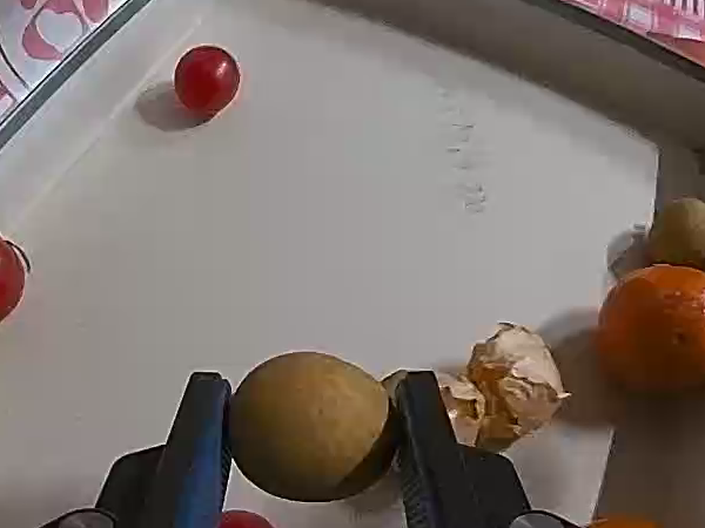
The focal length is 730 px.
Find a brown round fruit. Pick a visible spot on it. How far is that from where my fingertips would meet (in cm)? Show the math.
Where the fingertips would meet: at (312, 397), depth ≈ 13.1 cm
Brown round fruit: at (309, 434), depth ≈ 10.3 cm
Forward = object depth - fingertip depth = 10.3 - 13.1 = -2.8 cm
Right of the fingertips ≈ 0.0 cm
Down from the fingertips ≈ -0.1 cm
Distance = √(forward² + right² + down²) = √((-2.8)² + 0.0² + (-0.1)²) = 2.8 cm
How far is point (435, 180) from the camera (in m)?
0.233
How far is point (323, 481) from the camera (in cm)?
10.4
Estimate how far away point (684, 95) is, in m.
0.250
